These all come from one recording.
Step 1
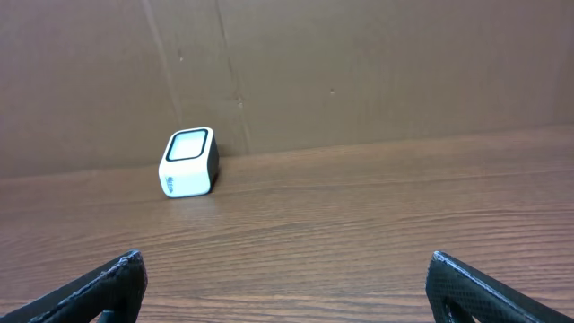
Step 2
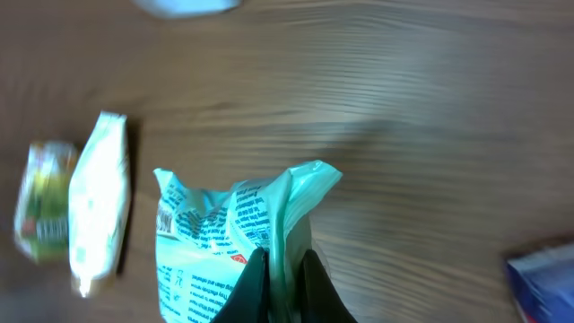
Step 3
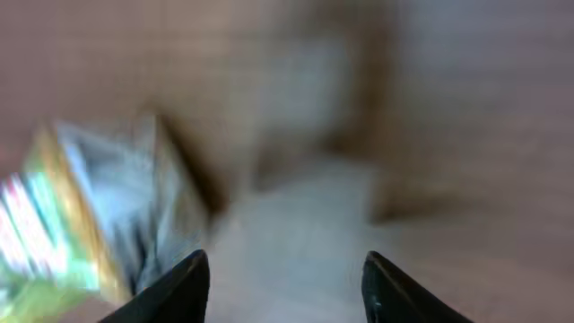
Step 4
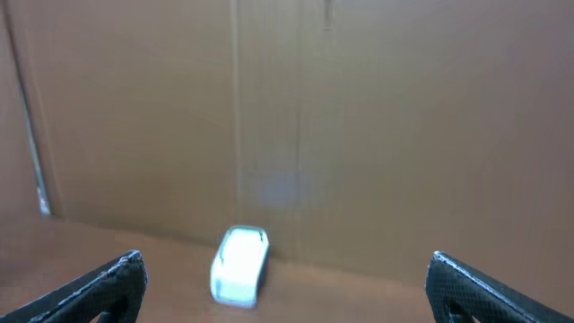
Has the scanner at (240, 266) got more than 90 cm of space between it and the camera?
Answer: no
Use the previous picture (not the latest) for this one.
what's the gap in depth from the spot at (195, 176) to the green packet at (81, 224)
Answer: 2.1 cm
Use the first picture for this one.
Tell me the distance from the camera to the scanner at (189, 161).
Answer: 51.4 cm
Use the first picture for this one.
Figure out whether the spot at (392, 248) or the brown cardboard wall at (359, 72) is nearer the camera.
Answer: the spot at (392, 248)
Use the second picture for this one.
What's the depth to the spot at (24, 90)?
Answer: 39.9 cm
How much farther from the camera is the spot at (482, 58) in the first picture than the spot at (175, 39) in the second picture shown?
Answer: 20.1 cm
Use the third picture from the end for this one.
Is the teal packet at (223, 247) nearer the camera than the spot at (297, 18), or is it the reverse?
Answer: the teal packet at (223, 247)
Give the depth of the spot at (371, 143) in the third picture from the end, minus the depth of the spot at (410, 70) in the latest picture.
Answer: -23.2 cm
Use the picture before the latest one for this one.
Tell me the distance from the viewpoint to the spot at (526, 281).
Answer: 10.6 cm
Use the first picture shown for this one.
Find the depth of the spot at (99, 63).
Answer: 61.9 cm
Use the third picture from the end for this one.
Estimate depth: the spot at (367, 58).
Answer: 26.6 cm
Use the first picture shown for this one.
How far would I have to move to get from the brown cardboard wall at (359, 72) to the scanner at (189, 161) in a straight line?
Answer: 35.9 cm
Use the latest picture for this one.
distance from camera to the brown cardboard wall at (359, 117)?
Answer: 55.3 cm
